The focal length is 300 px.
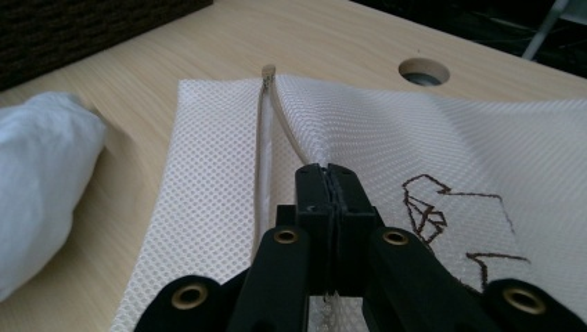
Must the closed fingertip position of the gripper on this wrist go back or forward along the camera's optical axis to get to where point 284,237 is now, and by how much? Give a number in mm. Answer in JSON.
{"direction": "back", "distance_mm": 40}

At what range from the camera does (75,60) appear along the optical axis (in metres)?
0.337

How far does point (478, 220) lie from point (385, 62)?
18.9 centimetres

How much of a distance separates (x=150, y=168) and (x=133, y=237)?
0.059 metres

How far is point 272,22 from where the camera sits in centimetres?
37.7

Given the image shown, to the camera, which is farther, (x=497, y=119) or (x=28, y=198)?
(x=497, y=119)

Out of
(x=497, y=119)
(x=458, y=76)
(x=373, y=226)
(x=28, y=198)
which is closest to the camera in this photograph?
(x=373, y=226)

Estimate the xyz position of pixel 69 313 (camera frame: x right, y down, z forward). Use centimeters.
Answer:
(-12.8, 8.5, 17.1)

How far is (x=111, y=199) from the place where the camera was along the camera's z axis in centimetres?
21.9

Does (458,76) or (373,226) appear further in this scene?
(458,76)

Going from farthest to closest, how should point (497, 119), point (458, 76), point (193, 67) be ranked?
point (193, 67) > point (458, 76) > point (497, 119)

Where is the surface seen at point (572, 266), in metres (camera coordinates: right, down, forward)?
(0.159, 0.057, 0.170)

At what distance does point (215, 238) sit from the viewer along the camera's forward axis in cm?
18.0

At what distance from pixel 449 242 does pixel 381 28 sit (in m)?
0.275

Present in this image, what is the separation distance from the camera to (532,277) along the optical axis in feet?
0.543

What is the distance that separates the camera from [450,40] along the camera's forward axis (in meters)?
0.330

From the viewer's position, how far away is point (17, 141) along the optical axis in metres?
0.167

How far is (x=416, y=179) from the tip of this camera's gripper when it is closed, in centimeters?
11.4

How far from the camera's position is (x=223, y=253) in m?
0.174

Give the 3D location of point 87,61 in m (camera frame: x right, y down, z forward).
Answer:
(-0.234, -0.119, 0.340)

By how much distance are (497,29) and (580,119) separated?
1.745m

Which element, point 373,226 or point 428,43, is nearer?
point 373,226

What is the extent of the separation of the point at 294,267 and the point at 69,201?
0.176m

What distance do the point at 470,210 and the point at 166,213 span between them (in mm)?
194

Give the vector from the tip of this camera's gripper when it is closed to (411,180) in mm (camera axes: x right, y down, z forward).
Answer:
(70, 3, 87)

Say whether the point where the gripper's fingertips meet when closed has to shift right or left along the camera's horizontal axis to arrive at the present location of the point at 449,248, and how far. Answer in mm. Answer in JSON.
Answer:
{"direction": "right", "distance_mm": 81}

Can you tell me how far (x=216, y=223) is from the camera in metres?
0.186
